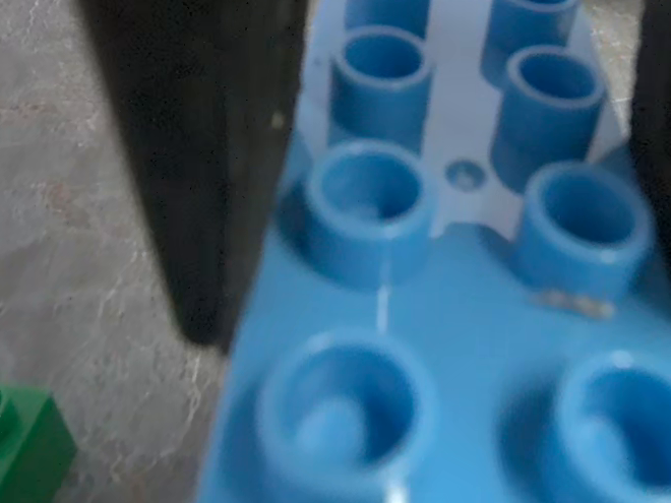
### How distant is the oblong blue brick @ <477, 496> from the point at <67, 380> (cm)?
13.8 centimeters

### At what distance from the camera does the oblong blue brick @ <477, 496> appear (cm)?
5.0 centimeters

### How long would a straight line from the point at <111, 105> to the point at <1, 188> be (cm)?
18.4 centimeters

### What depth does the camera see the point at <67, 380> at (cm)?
17.0 centimeters

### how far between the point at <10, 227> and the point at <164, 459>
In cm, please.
8.6 centimeters

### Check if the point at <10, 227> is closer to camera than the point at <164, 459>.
No

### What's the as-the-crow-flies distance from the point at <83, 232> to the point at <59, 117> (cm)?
5.6 centimeters

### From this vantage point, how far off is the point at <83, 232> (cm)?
20.1 centimeters

